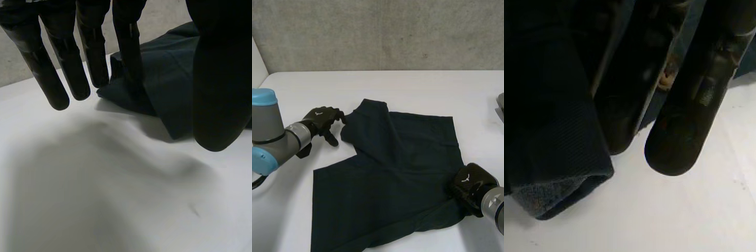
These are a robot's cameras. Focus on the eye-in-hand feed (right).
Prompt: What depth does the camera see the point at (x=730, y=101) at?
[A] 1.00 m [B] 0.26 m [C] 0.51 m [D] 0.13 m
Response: B

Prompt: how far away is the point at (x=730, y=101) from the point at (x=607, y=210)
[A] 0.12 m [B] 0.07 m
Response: A

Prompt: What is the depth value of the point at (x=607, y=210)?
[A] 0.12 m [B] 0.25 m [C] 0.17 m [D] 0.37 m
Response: C

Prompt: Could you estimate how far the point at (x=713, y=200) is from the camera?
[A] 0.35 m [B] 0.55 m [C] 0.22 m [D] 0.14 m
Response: C

